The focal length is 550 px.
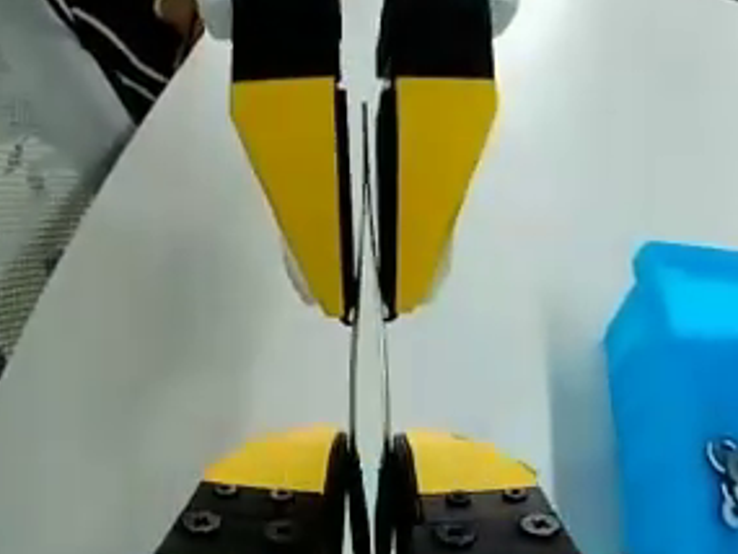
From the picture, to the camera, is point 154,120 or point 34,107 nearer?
point 34,107

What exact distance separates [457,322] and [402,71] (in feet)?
0.492

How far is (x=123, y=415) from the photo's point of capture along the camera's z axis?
0.193m

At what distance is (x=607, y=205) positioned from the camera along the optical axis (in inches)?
11.52

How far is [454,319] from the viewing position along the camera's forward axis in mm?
237

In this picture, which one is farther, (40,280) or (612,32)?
(612,32)

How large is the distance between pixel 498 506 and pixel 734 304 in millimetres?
196

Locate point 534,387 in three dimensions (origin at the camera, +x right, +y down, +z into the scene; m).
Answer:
(0.068, 0.047, 0.217)

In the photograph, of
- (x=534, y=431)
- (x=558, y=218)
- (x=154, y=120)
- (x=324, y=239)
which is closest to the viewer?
(x=324, y=239)

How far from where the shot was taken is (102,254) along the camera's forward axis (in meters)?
0.240

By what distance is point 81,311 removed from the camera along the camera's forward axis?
8.60 inches

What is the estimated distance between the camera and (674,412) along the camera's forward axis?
0.520 ft

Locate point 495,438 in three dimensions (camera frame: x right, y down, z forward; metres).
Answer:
(0.048, 0.064, 0.202)

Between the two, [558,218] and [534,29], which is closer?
[558,218]

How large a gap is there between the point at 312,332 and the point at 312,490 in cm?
13.9

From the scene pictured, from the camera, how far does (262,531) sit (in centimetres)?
7.6

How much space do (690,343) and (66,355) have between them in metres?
0.279

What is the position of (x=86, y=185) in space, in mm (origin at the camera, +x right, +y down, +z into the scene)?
(-160, -47, 278)

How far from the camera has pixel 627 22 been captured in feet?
1.570

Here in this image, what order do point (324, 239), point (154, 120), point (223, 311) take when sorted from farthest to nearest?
point (154, 120) > point (223, 311) > point (324, 239)

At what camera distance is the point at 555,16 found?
0.460m

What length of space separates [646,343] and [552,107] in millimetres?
220

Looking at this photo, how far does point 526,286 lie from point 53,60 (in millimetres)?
275
